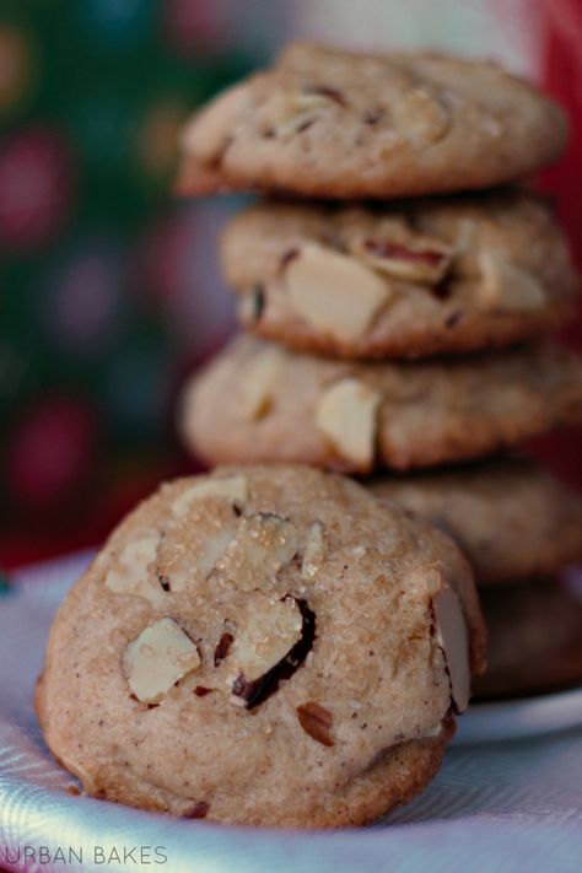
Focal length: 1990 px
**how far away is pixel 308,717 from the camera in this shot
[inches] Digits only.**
10.7

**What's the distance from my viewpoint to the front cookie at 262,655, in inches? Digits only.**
10.8

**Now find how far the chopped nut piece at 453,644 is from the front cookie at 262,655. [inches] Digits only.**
1.1

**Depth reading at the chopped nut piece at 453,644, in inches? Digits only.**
11.2

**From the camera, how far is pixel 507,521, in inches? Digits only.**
13.4

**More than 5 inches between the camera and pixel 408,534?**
Yes

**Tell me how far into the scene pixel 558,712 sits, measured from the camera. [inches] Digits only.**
12.3

